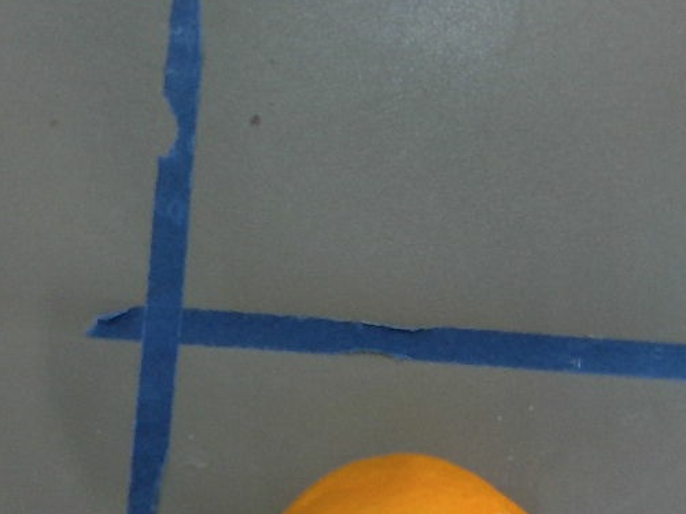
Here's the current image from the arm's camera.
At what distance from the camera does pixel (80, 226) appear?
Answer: About 17.3 centimeters.
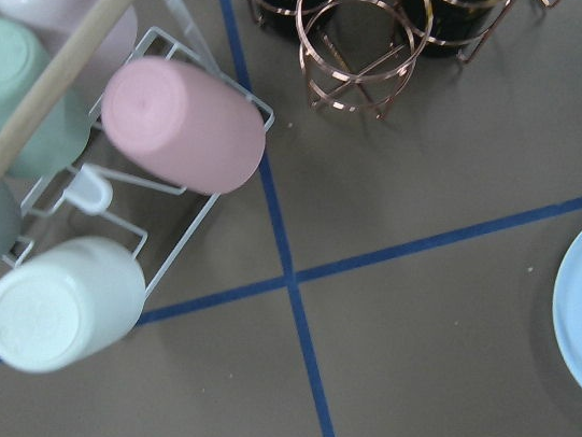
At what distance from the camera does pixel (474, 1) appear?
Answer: About 32.9 centimeters.
